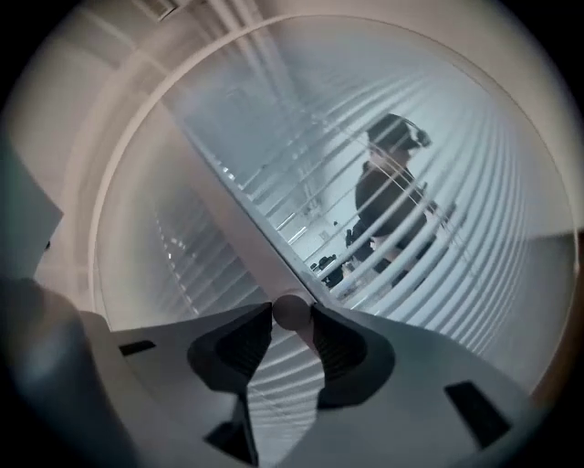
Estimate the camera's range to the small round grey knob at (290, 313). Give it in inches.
It's roughly 4 in from the lens.

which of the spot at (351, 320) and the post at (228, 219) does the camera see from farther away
The post at (228, 219).

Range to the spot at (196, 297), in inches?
Depth: 7 in.

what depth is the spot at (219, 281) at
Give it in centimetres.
The camera is 16 cm from the spot at (219, 281).

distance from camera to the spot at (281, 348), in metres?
0.12 m.

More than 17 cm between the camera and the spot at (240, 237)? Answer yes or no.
No

